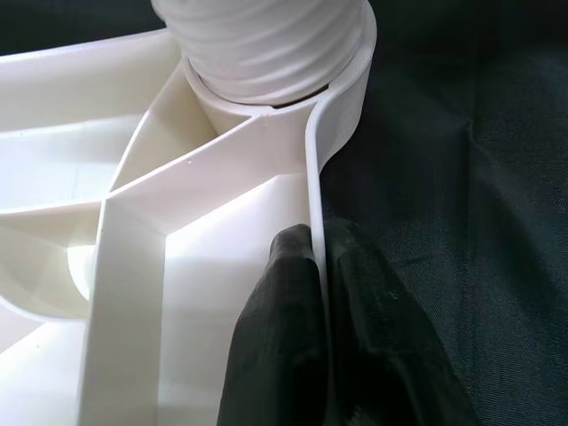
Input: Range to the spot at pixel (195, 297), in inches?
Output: 5.2 in.
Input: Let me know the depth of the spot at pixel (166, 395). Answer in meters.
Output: 0.119 m.
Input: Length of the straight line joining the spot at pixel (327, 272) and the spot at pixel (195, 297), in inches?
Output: 2.9 in.
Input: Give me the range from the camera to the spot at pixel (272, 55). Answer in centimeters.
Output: 8.9 cm.
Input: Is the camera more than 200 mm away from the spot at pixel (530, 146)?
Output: No.
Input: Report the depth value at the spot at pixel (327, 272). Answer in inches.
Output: 2.9 in.
